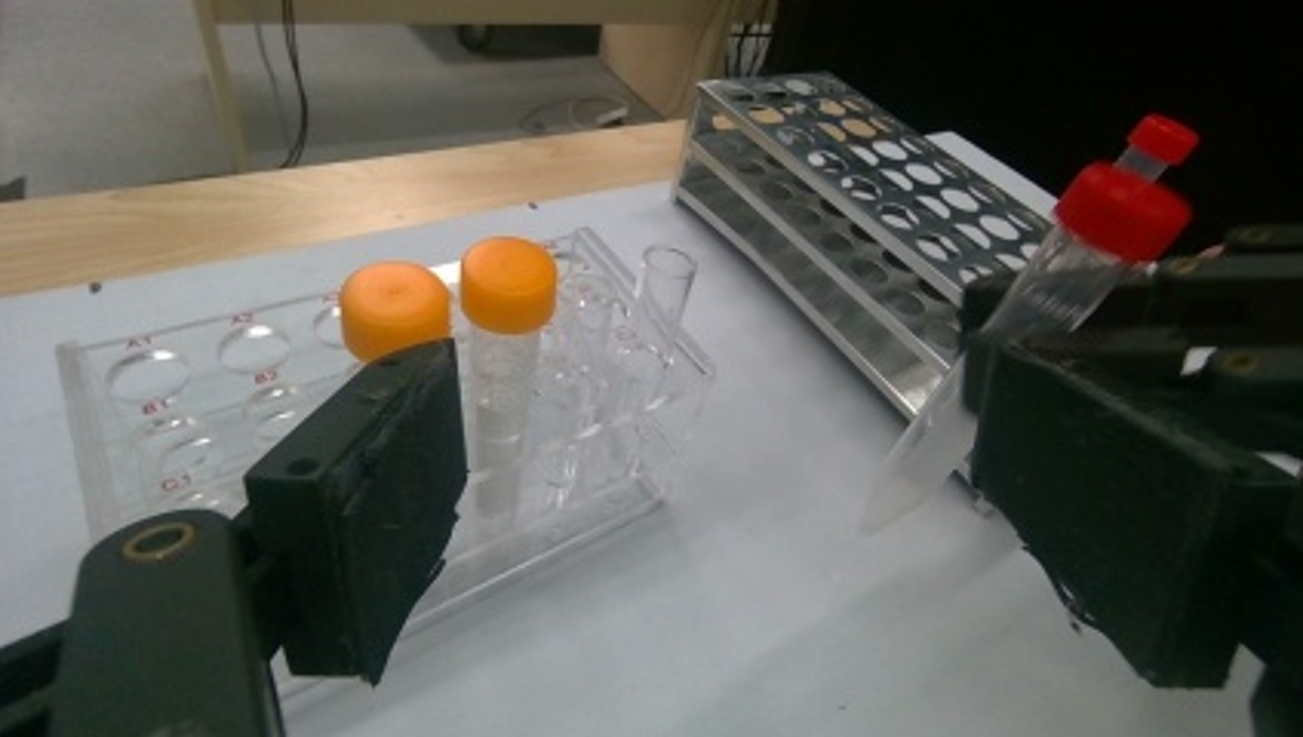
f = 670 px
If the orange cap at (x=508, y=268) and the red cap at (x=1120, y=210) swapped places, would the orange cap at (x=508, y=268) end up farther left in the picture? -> no
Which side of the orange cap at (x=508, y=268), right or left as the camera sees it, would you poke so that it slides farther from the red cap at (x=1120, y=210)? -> right
